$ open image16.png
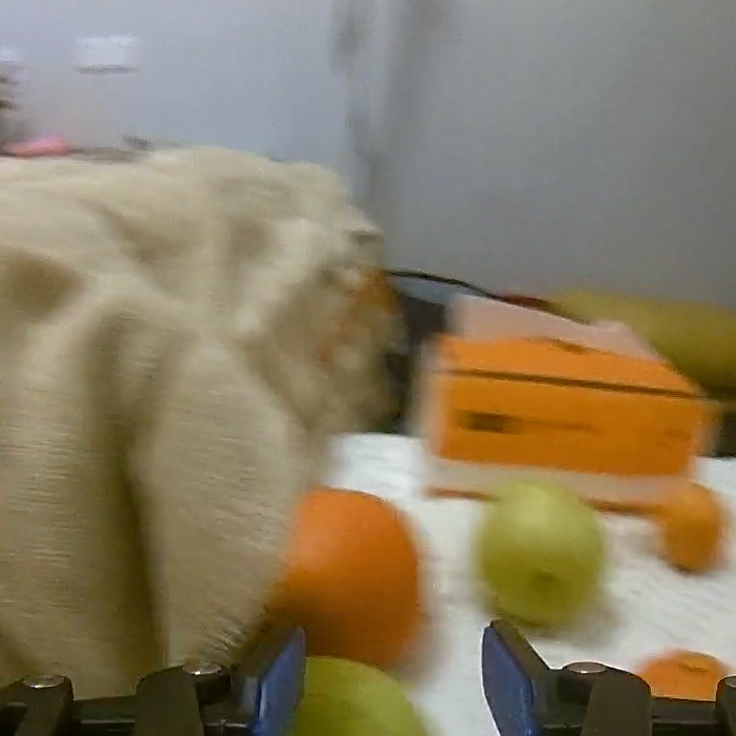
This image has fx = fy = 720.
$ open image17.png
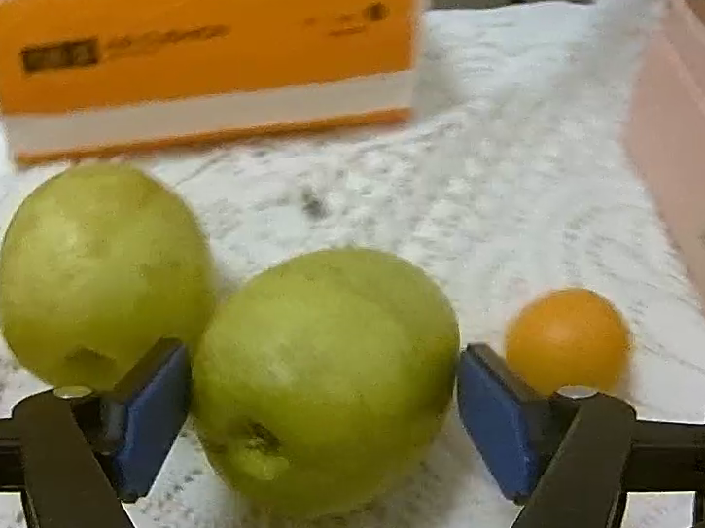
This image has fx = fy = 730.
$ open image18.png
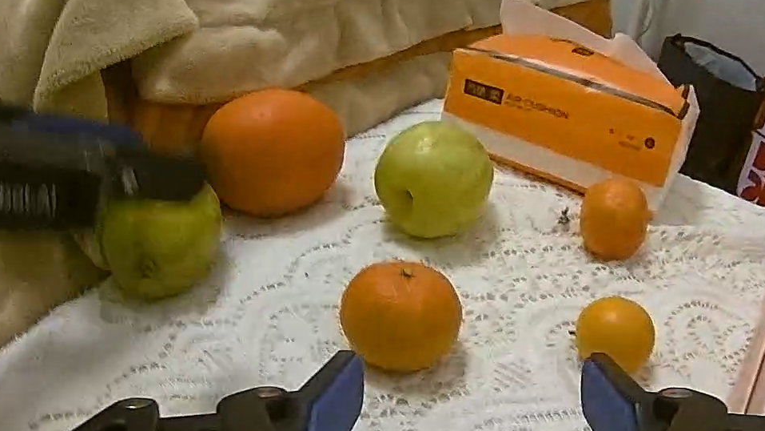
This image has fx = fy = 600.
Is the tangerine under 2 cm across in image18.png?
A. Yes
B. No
B.
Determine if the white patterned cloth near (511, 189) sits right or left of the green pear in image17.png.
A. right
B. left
A.
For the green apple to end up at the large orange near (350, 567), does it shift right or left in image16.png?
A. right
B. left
B.
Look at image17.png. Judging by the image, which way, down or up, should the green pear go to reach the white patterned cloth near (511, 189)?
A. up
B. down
A.
